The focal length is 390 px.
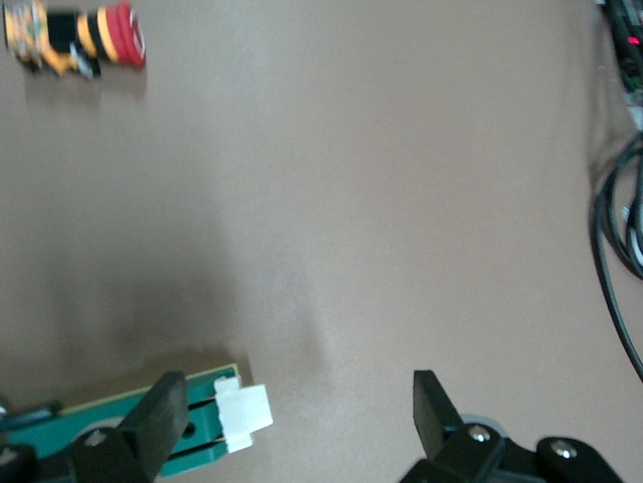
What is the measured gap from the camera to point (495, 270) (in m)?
0.312

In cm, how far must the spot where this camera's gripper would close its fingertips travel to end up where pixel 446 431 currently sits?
7.0

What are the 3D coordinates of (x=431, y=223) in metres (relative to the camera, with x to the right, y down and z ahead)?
(0.085, -0.015, 0.307)

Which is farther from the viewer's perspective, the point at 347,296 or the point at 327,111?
the point at 327,111

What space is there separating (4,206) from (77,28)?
4.82 inches

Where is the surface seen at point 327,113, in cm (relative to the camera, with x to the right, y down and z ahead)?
(0.2, -10.2, 30.4)

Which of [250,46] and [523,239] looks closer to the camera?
[250,46]

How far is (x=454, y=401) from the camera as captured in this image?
0.287 meters

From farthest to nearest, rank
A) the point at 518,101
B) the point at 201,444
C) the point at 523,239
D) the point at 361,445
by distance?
the point at 518,101 > the point at 523,239 > the point at 361,445 > the point at 201,444

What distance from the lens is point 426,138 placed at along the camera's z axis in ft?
1.045

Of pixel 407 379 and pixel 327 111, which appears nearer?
pixel 407 379

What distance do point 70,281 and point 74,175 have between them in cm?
7.1

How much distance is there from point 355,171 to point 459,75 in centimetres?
13.4

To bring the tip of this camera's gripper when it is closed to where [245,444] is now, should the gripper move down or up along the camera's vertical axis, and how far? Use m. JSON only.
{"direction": "down", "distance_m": 0.052}

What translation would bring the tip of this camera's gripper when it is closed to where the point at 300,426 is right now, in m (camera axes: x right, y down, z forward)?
(-0.005, 0.064, 0.099)

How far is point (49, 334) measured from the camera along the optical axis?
0.787ft

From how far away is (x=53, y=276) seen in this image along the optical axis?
24.6 cm

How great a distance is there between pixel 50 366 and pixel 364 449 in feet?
0.688

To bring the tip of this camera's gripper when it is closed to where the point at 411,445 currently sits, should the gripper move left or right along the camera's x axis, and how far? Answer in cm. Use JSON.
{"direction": "right", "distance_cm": 7.3}

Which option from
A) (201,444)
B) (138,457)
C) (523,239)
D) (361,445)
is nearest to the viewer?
(138,457)

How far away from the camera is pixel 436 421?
4.62 inches

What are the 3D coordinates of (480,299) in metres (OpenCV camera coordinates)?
(0.123, 0.044, 0.305)

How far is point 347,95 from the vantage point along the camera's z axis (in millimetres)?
310

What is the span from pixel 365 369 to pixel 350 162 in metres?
0.155

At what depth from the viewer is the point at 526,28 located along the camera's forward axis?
0.359 metres

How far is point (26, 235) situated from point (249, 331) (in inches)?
6.11

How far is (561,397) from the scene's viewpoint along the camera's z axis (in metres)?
0.306
